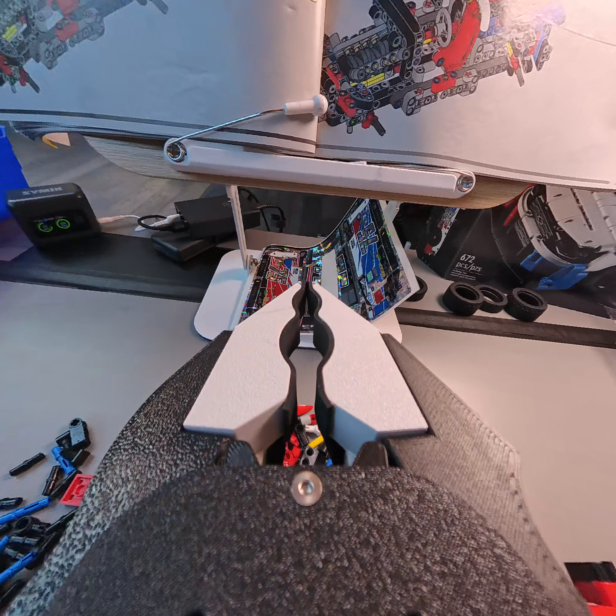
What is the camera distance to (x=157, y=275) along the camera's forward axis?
0.323m

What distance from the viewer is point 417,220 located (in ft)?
1.385

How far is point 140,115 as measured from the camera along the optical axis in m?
0.155

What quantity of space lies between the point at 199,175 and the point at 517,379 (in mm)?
347

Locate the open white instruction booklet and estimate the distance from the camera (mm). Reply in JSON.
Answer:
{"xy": [500, 143], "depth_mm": 177}

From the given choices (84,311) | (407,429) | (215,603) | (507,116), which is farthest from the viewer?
(84,311)

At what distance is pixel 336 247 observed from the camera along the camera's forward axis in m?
0.327

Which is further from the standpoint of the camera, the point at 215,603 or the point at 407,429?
the point at 407,429

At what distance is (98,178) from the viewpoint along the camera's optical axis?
1.750ft

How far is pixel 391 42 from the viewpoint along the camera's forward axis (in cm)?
15.0

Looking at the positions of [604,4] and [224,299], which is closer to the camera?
[604,4]

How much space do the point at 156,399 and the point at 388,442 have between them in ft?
0.203

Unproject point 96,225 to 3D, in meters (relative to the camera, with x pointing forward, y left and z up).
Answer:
(0.357, 0.293, 0.115)

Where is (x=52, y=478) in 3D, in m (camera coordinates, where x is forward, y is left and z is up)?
(0.166, 0.164, -0.109)

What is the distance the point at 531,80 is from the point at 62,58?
28.7 cm

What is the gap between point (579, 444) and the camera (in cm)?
22.3

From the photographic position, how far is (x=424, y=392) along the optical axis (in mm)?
73

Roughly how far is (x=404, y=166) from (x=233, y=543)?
202 mm
